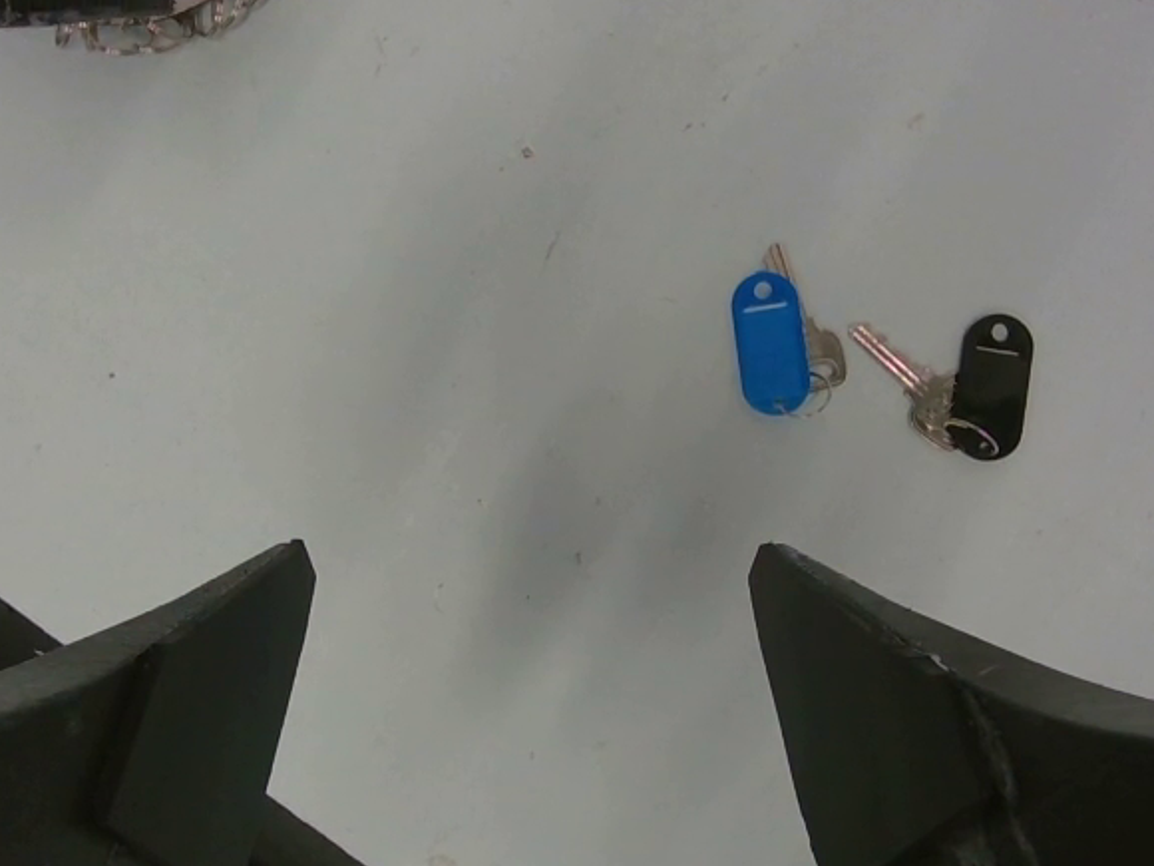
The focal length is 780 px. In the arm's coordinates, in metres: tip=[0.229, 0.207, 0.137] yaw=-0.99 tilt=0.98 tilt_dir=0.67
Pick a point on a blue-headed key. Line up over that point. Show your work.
Blue-headed key: pixel (763, 307)
Going straight down, the gripper lands at: (582, 550)
Gap right in the picture ≈ 0.062 m
Gap up in the picture ≈ 0.080 m
Picture right, in the arm's axes = (cos(yaw), sin(yaw)) = (cos(-0.99), sin(-0.99)) = (0.549, -0.836)
Picture up, in the arm's axes = (-sin(yaw), cos(yaw)) = (0.836, 0.549)
Move = gap right × picture right + gap up × picture up = 0.062 × (0.549, -0.836) + 0.080 × (0.836, 0.549) = (0.101, -0.008) m
Goal = tip + move = (0.229, 0.207) + (0.101, -0.008) = (0.330, 0.199) m
Length of the move = √(0.101² + (-0.008)²) = 0.101 m
Lined up already (within 0.02 m)? 0.101 ≥ 0.02, so no
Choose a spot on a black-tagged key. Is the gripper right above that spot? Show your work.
Black-tagged key: pixel (989, 399)
Going straight down, the gripper lands at: (582, 550)
Gap right in the picture ≈ 0.134 m
Gap up in the picture ≈ 0.047 m
Picture right, in the arm's axes = (cos(yaw), sin(yaw)) = (cos(-0.99), sin(-0.99)) = (0.549, -0.836)
Picture up, in the arm's axes = (-sin(yaw), cos(yaw)) = (0.836, 0.549)
Move = gap right × picture right + gap up × picture up = 0.134 × (0.549, -0.836) + 0.047 × (0.836, 0.549) = (0.113, -0.086) m
Goal = tip + move = (0.229, 0.207) + (0.113, -0.086) = (0.342, 0.121) m
Length of the move = √(0.113² + (-0.086)²) = 0.142 m
Lined up (within 0.02 m)? 0.142 ≥ 0.02, so no
